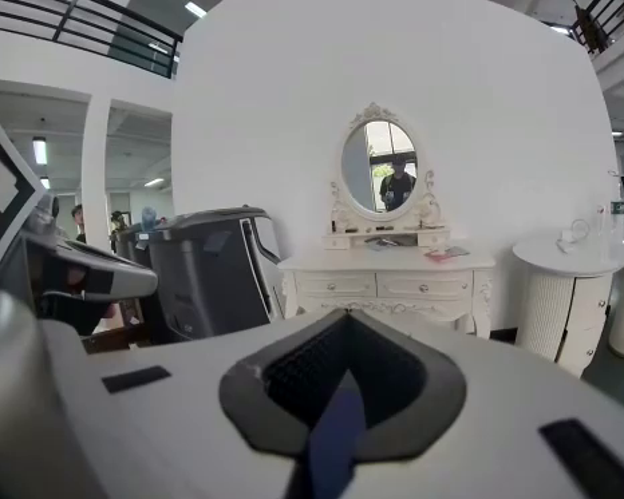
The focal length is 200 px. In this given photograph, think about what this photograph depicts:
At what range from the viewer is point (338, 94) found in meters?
1.050

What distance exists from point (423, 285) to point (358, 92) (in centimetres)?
116.8

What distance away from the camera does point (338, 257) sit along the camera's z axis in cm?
105.9

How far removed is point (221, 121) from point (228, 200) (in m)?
0.718

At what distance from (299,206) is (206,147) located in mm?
1167

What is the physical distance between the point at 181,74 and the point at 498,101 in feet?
10.441

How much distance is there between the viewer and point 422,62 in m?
0.772

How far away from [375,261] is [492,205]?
0.771m

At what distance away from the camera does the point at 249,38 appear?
1.221 m

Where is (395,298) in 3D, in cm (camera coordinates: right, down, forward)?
(35.6, 22.6, 83.5)

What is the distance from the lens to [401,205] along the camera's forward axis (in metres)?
1.082

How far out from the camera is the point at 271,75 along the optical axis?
4.004ft

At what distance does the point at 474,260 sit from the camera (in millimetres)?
673

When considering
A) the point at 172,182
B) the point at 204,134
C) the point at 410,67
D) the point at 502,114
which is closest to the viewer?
the point at 502,114

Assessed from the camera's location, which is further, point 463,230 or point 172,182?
point 172,182

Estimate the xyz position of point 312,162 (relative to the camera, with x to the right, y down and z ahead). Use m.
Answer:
(-0.007, -0.569, 1.252)

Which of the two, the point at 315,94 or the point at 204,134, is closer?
the point at 315,94

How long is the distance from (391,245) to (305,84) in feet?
4.033

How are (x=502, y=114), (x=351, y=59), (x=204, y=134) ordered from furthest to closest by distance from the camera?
1. (x=204, y=134)
2. (x=351, y=59)
3. (x=502, y=114)

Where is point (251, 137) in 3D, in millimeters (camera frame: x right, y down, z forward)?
(-507, -859, 1429)

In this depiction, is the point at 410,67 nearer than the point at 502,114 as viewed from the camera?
No

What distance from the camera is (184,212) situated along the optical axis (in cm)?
206.8

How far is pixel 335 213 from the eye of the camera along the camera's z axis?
125.9 centimetres
